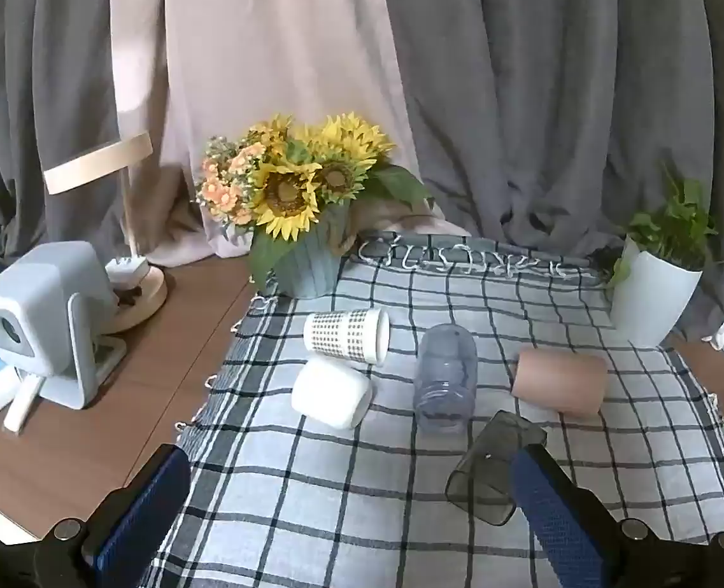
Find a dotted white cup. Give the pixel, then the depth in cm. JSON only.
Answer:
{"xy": [347, 335], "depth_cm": 45.1}

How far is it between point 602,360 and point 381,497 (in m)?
0.283

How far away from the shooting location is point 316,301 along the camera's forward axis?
0.597m

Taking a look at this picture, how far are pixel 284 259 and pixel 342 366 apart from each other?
0.230 metres

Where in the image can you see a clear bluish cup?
(446, 386)

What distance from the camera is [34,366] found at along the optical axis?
340 millimetres

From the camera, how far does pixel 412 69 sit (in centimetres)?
55.9

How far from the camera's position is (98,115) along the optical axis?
0.592 m

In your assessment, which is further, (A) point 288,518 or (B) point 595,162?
(B) point 595,162

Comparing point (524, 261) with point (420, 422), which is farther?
point (524, 261)

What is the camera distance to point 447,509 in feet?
1.025

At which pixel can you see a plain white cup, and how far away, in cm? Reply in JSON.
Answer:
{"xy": [331, 392], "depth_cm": 36.9}

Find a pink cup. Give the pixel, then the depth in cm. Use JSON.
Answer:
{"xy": [560, 382], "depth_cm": 38.1}

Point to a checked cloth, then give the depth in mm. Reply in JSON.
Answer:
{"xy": [355, 541], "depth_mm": 287}

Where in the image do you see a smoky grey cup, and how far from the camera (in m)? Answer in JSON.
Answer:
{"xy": [489, 471], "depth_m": 0.344}

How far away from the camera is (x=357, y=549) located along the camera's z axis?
0.281m

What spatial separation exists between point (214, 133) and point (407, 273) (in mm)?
401

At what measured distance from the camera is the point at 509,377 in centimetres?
45.8

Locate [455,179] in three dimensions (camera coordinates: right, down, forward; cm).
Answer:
(16.5, -20.6, 66.2)

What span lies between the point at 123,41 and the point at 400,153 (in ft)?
1.749

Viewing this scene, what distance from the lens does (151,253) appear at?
0.722 m

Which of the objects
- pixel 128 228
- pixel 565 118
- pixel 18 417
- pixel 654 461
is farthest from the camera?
pixel 128 228

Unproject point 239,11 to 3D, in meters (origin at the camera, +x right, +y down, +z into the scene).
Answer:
(-0.180, -0.440, 0.462)
